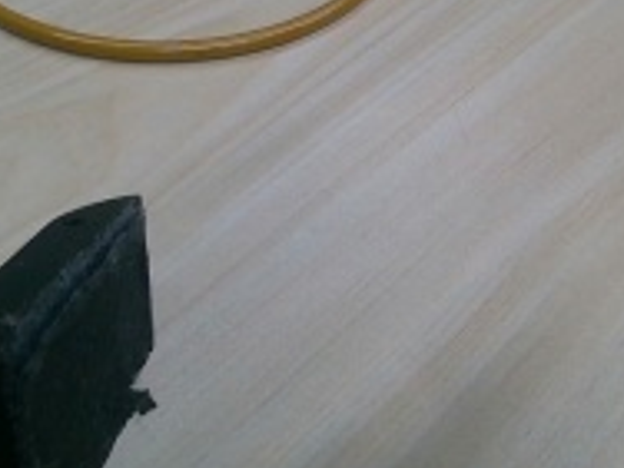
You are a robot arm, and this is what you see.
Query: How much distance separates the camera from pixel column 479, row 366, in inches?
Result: 6.4
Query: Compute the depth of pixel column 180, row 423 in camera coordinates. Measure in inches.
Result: 6.1
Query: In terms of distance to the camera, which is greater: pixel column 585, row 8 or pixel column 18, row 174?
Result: pixel column 585, row 8
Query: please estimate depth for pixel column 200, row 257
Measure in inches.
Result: 6.9
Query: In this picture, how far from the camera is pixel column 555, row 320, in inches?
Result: 6.7
